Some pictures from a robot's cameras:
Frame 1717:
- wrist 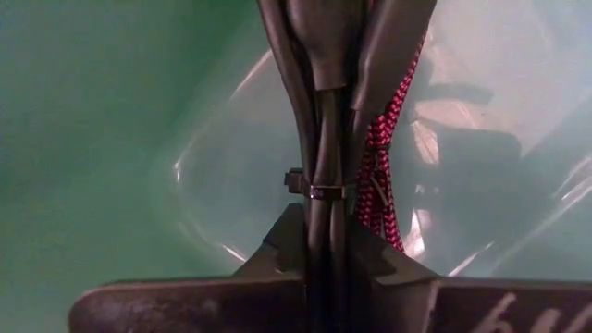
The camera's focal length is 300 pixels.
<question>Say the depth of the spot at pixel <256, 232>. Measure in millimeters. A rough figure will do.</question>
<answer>127</answer>
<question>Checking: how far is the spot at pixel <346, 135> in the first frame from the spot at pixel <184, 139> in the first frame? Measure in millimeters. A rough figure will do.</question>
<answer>77</answer>
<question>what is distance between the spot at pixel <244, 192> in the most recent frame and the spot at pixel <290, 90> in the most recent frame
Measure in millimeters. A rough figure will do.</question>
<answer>63</answer>
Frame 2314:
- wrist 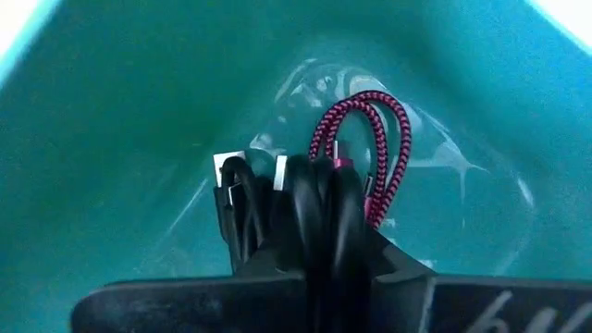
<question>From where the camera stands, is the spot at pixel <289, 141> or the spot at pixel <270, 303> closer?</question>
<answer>spot at pixel <270, 303></answer>
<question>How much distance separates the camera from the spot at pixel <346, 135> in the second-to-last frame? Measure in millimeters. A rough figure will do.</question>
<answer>73</answer>
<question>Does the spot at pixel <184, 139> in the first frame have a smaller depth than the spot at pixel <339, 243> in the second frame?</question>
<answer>no</answer>
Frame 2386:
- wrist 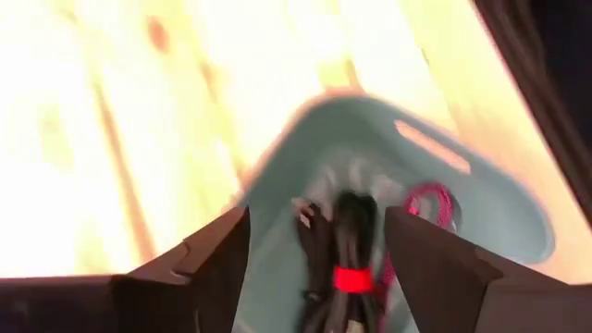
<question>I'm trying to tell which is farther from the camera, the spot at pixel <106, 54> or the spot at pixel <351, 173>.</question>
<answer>spot at pixel <106, 54></answer>
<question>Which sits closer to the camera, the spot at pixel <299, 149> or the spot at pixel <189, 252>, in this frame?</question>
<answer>spot at pixel <189, 252></answer>
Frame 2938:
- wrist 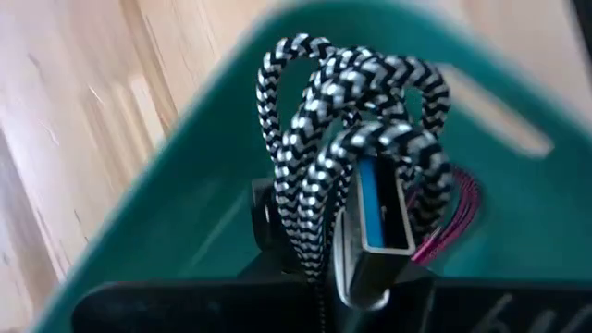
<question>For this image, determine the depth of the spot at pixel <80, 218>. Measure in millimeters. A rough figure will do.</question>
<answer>177</answer>
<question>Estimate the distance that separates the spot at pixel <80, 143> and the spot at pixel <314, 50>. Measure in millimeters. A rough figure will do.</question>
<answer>165</answer>
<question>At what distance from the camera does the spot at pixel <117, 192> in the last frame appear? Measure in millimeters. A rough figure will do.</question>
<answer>175</answer>
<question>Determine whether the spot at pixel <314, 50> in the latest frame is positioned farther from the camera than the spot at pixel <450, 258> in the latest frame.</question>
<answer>no</answer>
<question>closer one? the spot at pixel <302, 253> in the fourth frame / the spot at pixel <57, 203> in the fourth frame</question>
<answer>spot at pixel <302, 253> in the fourth frame</answer>
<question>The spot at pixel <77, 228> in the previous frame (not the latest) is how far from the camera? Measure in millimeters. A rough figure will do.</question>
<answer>267</answer>
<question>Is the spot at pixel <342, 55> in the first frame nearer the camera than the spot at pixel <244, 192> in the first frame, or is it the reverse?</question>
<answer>spot at pixel <342, 55> in the first frame</answer>
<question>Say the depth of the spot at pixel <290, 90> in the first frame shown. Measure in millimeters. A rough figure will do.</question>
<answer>70</answer>
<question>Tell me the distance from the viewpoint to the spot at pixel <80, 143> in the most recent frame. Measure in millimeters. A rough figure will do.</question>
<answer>177</answer>
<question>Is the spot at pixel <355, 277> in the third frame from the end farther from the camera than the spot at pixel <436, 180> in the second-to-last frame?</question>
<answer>no</answer>
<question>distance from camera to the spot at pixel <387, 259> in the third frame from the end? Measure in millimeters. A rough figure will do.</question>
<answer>67</answer>
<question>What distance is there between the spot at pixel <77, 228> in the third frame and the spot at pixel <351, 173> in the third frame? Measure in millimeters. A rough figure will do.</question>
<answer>248</answer>
